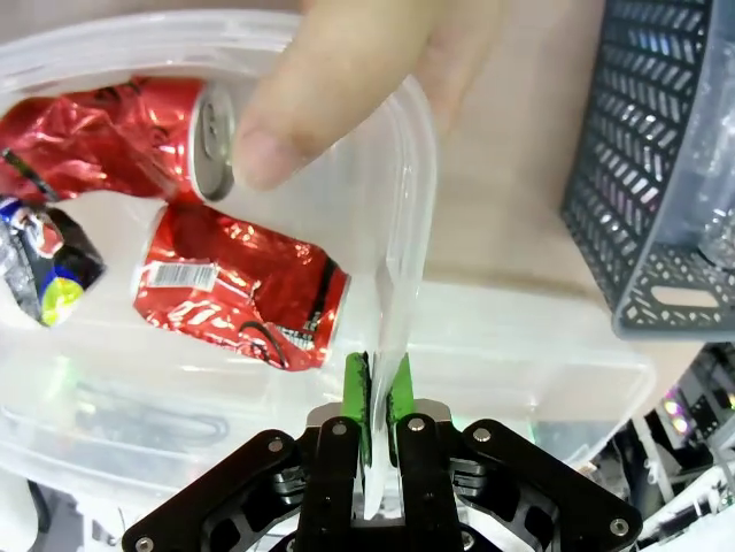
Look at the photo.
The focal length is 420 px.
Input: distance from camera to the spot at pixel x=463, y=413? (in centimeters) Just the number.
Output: 47.1
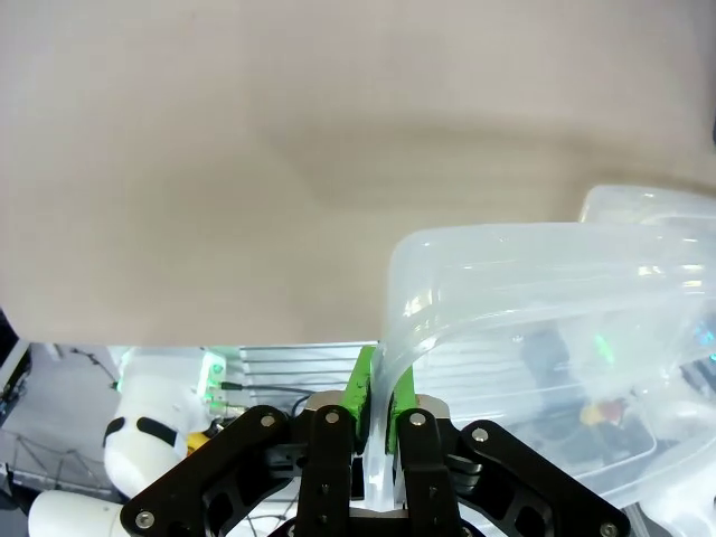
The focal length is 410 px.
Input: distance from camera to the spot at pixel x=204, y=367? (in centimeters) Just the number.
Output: 58.2
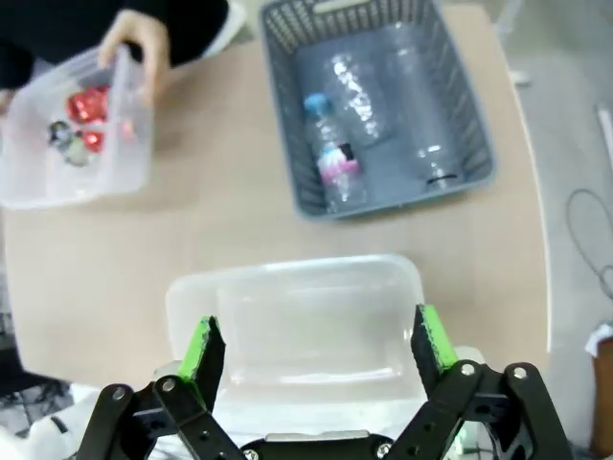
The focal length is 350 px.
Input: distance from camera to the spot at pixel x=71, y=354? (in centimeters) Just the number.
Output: 62.1
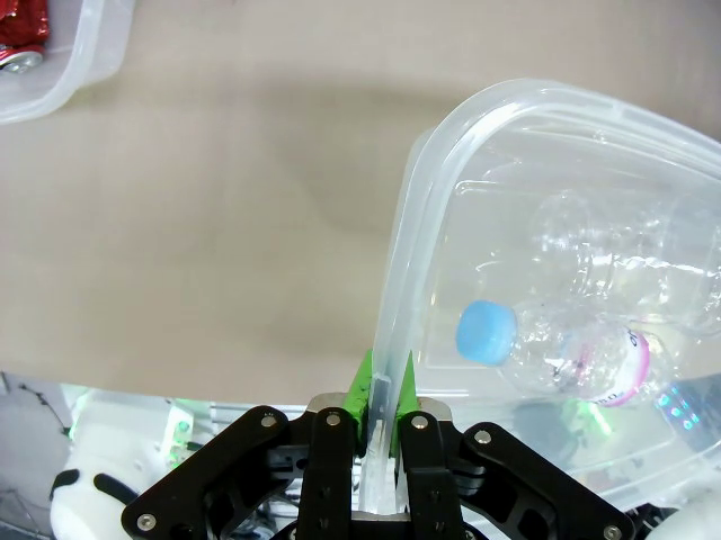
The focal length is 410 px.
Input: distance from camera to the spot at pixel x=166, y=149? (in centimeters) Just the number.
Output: 26.0
